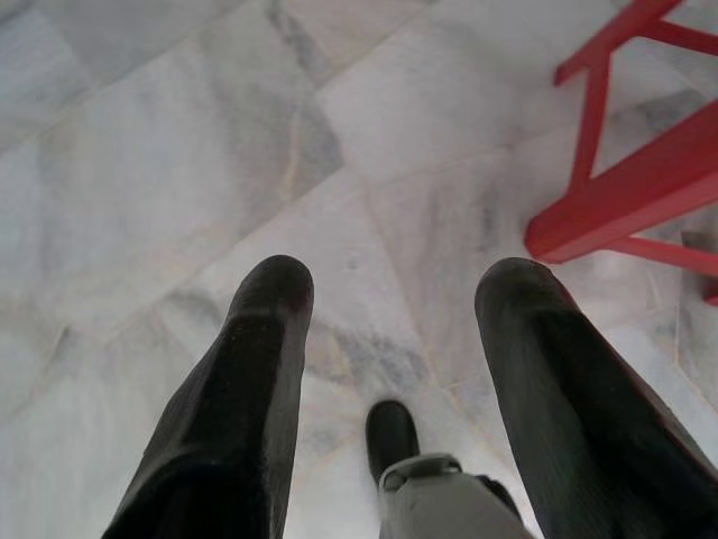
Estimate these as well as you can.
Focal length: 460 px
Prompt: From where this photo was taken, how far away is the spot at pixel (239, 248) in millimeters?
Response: It's 697 mm away.

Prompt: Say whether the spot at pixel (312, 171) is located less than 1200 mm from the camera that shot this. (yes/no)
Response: yes

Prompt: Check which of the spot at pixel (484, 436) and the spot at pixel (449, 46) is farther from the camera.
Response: The spot at pixel (449, 46) is further away.

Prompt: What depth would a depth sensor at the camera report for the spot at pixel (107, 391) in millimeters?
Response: I'd estimate 661 mm.

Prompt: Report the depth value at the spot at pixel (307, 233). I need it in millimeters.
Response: The depth is 703 mm.

